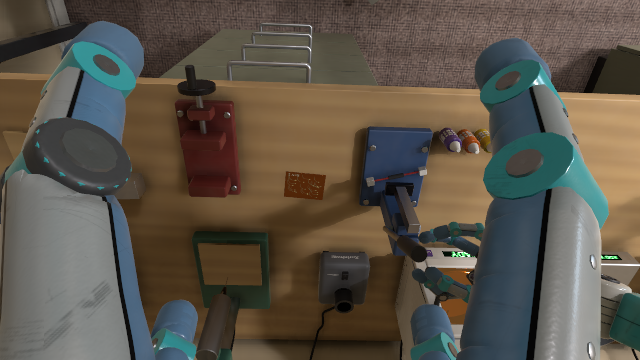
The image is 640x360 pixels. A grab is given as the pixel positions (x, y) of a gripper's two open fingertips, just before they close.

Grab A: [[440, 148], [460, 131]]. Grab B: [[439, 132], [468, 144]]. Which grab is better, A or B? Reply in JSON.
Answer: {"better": "A", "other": "blocked"}

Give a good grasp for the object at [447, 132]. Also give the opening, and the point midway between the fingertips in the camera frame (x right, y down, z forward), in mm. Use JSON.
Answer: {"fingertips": [[447, 159], [456, 124]], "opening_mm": 69, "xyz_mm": [235, -67, 650]}

